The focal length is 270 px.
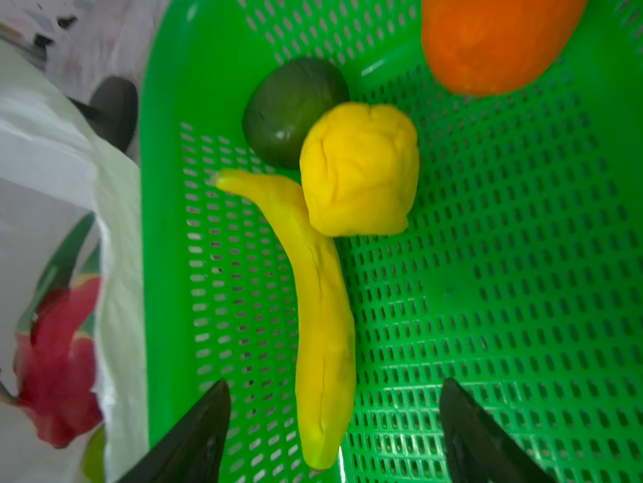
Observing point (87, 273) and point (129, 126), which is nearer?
point (87, 273)

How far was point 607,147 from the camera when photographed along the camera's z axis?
12.3 cm

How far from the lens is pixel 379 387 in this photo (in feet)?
0.549

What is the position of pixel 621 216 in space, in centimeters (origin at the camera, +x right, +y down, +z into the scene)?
(14.2, -1.1, 11.9)

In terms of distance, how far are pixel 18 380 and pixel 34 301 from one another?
57 mm

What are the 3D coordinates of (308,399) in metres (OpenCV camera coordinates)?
(-0.007, 0.084, 0.155)

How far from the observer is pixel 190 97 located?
17.4 centimetres

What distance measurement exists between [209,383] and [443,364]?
12.7 centimetres

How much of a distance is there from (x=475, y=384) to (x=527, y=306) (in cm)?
4.8

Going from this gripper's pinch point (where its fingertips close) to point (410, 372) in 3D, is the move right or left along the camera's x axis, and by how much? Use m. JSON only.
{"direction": "right", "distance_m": 0.048}

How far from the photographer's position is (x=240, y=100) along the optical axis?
7.43 inches

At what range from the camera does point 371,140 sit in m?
0.127

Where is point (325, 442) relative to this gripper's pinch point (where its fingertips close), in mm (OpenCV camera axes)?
(-4, 50, 49)

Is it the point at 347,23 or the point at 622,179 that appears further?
the point at 347,23

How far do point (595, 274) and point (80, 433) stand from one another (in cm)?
36.6

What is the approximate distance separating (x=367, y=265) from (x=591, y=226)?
11.7 cm

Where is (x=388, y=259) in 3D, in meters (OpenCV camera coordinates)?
(0.043, 0.011, 0.173)

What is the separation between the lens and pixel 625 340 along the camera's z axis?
0.380 ft

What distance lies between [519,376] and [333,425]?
0.101 metres

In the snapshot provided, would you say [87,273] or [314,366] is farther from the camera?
[87,273]

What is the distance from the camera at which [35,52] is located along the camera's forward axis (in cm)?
56.6

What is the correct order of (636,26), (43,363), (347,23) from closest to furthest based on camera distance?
(636,26) → (347,23) → (43,363)

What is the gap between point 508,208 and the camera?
14.3 cm

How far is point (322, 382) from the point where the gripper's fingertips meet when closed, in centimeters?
6.8

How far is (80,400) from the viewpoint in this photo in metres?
0.226

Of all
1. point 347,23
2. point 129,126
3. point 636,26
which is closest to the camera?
point 636,26

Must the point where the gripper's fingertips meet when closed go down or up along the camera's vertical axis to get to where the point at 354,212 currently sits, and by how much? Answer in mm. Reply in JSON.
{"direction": "up", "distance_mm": 64}
